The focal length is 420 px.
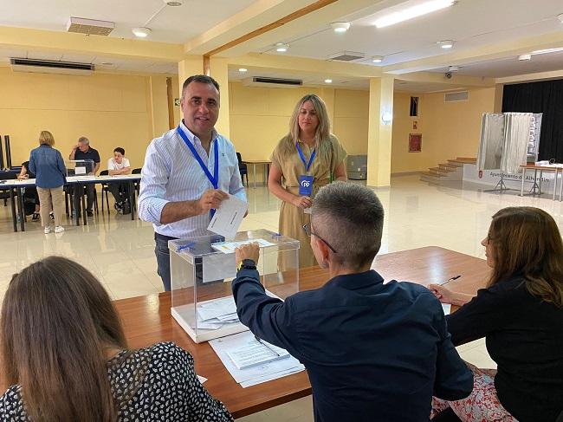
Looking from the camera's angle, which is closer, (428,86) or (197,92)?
(197,92)

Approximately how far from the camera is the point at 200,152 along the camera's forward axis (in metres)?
2.16

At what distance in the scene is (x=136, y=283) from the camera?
445 cm

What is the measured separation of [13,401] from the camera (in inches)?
33.1

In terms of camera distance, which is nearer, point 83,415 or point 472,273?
point 83,415

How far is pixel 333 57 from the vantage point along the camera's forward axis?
364 inches

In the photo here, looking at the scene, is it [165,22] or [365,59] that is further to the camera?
[365,59]

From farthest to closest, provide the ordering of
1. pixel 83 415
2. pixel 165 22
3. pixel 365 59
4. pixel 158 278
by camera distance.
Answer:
pixel 365 59
pixel 165 22
pixel 158 278
pixel 83 415

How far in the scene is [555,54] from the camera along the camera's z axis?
358 inches

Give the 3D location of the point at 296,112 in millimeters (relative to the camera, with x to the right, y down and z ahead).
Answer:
(98, -637, 2742)

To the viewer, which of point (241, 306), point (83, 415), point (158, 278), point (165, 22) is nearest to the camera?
point (83, 415)

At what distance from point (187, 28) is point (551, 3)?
205 inches

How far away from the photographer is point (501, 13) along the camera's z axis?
241 inches

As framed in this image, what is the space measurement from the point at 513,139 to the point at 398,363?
1174 cm

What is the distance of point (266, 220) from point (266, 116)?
6.48 metres

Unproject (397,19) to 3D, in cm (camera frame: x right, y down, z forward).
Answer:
(172, -285, 633)

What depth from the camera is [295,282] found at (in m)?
1.96

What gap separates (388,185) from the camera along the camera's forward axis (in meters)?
11.9

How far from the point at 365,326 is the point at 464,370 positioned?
1.19 feet

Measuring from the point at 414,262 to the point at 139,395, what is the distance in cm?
193

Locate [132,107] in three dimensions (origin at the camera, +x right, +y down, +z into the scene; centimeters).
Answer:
(-397, -274, 1127)

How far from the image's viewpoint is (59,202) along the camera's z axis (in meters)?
6.90

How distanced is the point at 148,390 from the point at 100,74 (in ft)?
37.4
